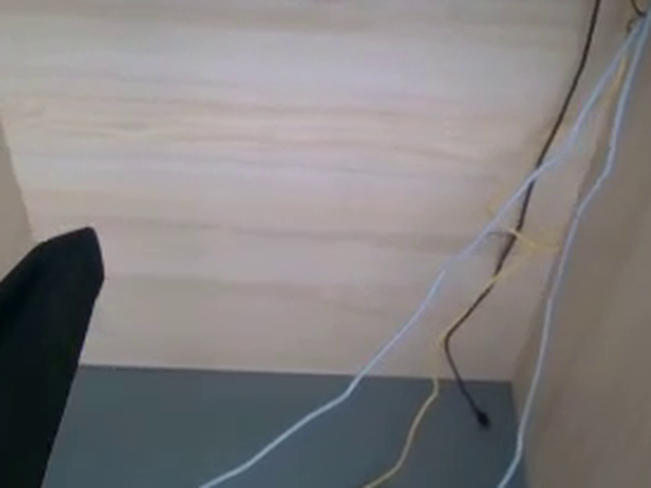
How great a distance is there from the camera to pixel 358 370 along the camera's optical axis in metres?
1.145

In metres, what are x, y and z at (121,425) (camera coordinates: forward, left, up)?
(1.096, 0.281, -0.257)

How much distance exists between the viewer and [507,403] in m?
1.117

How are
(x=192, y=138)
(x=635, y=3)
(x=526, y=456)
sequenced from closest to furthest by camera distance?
1. (x=635, y=3)
2. (x=192, y=138)
3. (x=526, y=456)

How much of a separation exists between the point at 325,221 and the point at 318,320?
0.575 ft

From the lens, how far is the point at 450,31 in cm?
79.6

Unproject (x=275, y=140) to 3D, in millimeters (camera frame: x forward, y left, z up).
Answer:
(883, 52, 110)

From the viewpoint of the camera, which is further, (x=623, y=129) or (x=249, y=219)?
(x=249, y=219)

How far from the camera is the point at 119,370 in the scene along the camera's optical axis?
115.3 centimetres

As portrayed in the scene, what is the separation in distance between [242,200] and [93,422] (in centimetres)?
41.0

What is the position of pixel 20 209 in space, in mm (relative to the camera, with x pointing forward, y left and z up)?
(925, 350, 36)

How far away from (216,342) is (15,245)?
0.307 metres

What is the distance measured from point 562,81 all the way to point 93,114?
0.499 metres

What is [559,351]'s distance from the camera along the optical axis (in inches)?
37.50

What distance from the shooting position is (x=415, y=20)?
789 millimetres

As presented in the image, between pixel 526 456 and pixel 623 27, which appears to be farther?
pixel 526 456

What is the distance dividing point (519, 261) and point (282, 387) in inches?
15.20

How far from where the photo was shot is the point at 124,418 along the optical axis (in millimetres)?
1104

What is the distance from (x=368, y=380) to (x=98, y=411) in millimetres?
387

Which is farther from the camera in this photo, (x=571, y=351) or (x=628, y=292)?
(x=571, y=351)

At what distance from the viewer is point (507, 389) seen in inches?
44.57

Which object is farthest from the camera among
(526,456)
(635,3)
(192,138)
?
(526,456)

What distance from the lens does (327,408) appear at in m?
1.109
